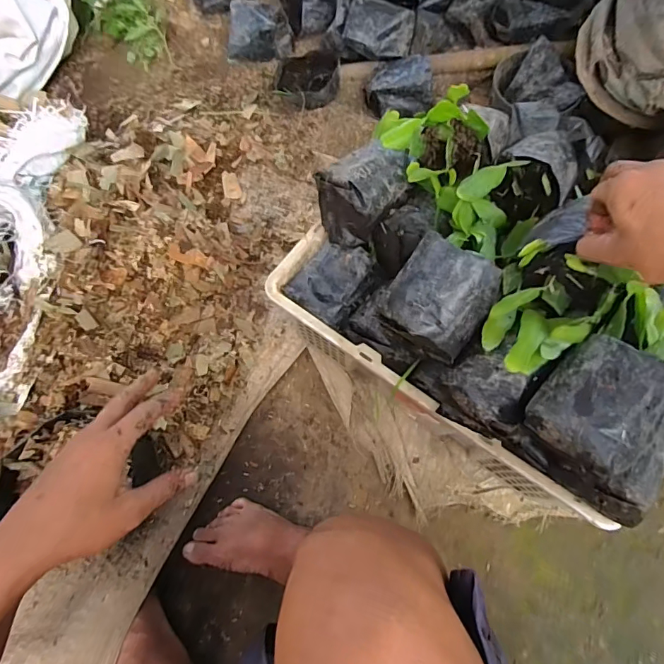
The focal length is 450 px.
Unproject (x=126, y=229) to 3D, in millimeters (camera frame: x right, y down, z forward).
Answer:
(-299, -149, 650)

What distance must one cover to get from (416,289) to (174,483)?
0.911ft

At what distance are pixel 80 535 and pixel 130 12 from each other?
1.02 m

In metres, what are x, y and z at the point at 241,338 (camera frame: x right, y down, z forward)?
(-0.141, 0.011, 0.701)

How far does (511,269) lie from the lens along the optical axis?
448 mm

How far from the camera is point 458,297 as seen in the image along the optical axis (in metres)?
0.43

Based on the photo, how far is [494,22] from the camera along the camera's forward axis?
81.3 centimetres

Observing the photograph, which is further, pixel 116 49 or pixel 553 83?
pixel 116 49

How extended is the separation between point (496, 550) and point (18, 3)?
1.18m

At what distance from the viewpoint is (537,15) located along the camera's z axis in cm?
76.4

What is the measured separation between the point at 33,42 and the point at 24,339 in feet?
1.95

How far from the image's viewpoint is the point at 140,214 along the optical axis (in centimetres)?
67.7

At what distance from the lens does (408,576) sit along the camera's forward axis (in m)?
0.22

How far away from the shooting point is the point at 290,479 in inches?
25.73

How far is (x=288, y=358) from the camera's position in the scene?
0.69 metres

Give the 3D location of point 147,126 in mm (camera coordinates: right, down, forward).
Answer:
(-322, -359, 779)

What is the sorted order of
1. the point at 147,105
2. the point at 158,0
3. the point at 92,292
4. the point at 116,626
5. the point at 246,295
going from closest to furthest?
the point at 116,626
the point at 92,292
the point at 246,295
the point at 147,105
the point at 158,0

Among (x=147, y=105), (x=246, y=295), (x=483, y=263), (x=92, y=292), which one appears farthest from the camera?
(x=147, y=105)

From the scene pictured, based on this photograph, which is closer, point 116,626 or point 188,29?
point 116,626

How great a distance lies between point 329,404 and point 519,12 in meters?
0.75

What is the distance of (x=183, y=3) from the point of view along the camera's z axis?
905 millimetres

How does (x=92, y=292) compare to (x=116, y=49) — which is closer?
(x=92, y=292)

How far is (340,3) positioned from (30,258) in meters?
0.66
